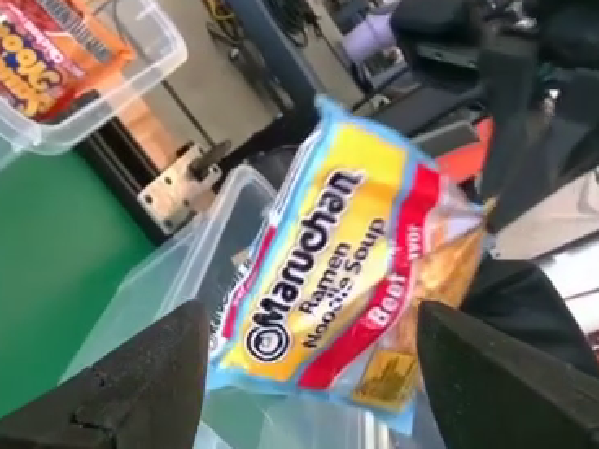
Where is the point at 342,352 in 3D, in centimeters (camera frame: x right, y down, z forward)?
(2.0, 6.0, 24.9)

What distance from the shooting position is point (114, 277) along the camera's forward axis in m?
0.444

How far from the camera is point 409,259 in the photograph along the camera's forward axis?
23.8 centimetres

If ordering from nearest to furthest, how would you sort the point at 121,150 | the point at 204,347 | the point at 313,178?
the point at 204,347 → the point at 313,178 → the point at 121,150

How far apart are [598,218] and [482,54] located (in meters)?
4.317

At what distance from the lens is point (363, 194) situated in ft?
0.739

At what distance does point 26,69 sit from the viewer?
40.0 cm

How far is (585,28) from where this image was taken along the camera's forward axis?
0.780 feet

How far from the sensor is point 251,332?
0.759 feet

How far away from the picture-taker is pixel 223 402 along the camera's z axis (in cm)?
47.9

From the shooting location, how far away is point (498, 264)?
1.482 meters

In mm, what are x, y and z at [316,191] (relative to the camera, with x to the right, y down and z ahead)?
(7, -14, 221)

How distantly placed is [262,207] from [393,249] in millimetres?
214

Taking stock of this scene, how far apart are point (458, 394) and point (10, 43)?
0.417 m

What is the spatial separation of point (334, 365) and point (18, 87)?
33.8 cm

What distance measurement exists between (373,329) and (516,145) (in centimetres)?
10.5

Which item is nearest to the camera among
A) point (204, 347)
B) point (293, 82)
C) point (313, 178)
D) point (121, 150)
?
point (204, 347)

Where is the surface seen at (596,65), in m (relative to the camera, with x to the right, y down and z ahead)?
(0.124, -0.066, 0.228)

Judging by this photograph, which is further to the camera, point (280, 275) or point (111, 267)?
point (111, 267)

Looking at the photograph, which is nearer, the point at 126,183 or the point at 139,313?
the point at 139,313

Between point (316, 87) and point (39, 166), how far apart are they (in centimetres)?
51.3

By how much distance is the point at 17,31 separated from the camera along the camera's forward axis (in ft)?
1.243

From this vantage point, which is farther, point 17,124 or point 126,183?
point 126,183
